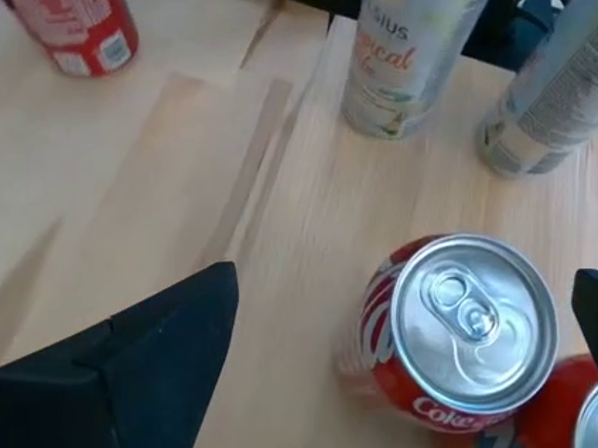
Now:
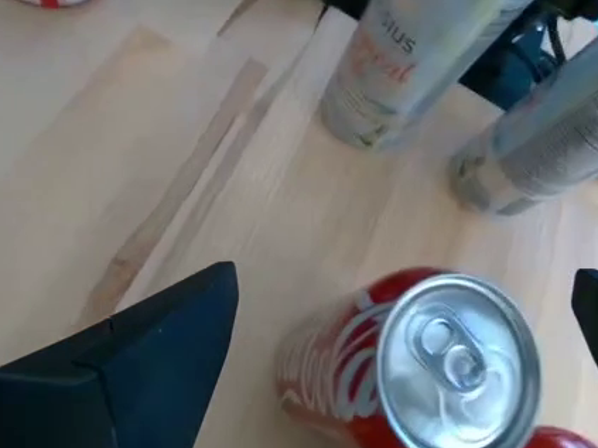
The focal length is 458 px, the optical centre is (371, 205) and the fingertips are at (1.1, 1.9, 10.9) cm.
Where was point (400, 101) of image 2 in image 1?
[410, 86]
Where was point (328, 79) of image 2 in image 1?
[345, 81]
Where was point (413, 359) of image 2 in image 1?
[427, 312]
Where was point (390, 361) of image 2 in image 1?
[405, 313]
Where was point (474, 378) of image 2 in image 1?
[486, 326]
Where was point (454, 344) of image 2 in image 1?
[467, 297]
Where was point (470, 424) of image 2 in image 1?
[486, 369]
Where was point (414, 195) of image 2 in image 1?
[446, 171]
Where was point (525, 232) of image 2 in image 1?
[564, 185]
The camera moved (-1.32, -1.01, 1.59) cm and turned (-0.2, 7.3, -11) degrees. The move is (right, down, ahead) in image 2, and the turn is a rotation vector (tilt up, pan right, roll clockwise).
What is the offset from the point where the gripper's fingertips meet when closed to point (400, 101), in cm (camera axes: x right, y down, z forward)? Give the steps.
In image 1: (410, 86)
Lens distortion: small
Without the rotation = (410, 86) rotated by (0.2, -7.3, 11) degrees = (374, 89)
Shift in x = 374 − 400 = -26 px
Pixels from centre = 374 − 371 = 3 px
Depth = (focal length × move right − pixels from centre × move ahead) ÷ shift = (458 × (-1.32) − 3 × 1.59) ÷ (-26) = (-604.56 − 4.77) ÷ (-26) = -609.33 ÷ (-26) = 23.4 cm
Right of the camera = (x − centre x) × depth ÷ focal length = (400 − 371) × 23.4 ÷ 458 = 1.5 cm
Down from the camera = (y − centre y) × depth ÷ focal length = (101 − 205) × 23.4 ÷ 458 = -5.3 cm
Offset = (right, down, depth) − fingertips = (1.5, -5.3, 23.4) − (1.1, 1.9, 10.9) = (0.4, -7.2, 12.5) cm
Between the fingers? no
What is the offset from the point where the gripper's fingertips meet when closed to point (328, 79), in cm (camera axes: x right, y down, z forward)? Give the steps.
In image 1: (345, 81)
Lens distortion: small
Without the rotation = (345, 81) rotated by (0.2, -7.3, 11) degrees = (311, 69)
Shift in x = 311 − 328 = -17 px
Pixels from centre = 311 − 371 = -60 px
Depth = (focal length × move right − pixels from centre × move ahead) ÷ shift = (458 × (-1.32) − (-60) × 1.59) ÷ (-17) = (-604.56 − (-95.4)) ÷ (-17) = -509.16 ÷ (-17) = 30.0 cm
Right of the camera = (x − centre x) × depth ÷ focal length = (328 − 371) × 30.0 ÷ 458 = -2.8 cm
Down from the camera = (y − centre y) × depth ÷ focal length = (79 − 205) × 30.0 ÷ 458 = -8.3 cm
Offset = (right, down, depth) − fingertips = (-2.8, -8.3, 30.0) − (1.1, 1.9, 10.9) = (-3.9, -10.2, 19.1) cm
Between the fingers? no
